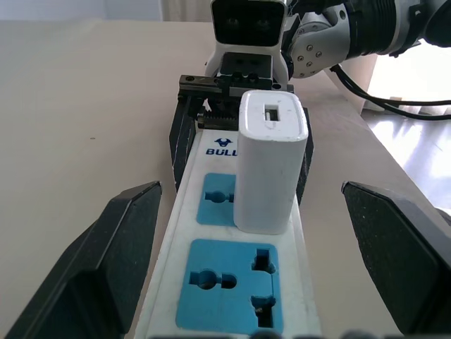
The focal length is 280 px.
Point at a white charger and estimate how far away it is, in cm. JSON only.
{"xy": [273, 134], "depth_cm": 9.1}
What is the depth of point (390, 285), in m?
0.07
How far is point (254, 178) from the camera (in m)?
0.10
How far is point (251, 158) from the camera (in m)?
0.09
